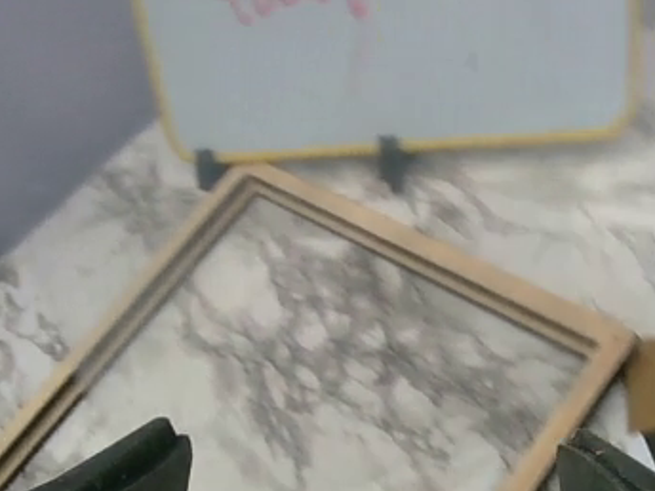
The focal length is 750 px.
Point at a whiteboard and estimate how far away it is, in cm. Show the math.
Position in the image: (318, 21)
Endpoints: (139, 25), (636, 25)
Span in pixels = 636 - 139 = 497 px
Physical span ≈ 34.7 cm
Depth = focal length * physical span / span in pixels = 750 * 34.7 / 497 = 52.4 cm
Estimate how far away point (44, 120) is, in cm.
64.8
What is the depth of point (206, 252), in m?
0.57
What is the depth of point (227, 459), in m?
0.48
